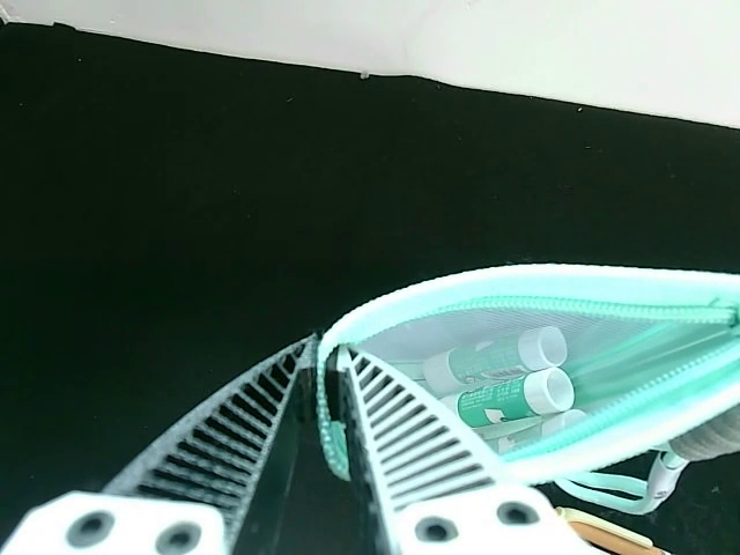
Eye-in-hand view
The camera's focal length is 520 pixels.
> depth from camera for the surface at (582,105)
The distance from the camera to the surface at (582,105) is 0.40 m.
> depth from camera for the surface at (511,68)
The distance from the camera to the surface at (511,68) is 0.42 m.
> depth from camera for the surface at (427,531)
The distance from the camera to the surface at (427,531) is 0.08 m.
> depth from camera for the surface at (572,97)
The distance from the camera to the surface at (572,97) is 0.41 m.
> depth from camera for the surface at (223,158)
The distance from the camera to the surface at (223,158) is 0.39 m.
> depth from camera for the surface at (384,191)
The distance from the camera to the surface at (384,191) is 0.37 m.
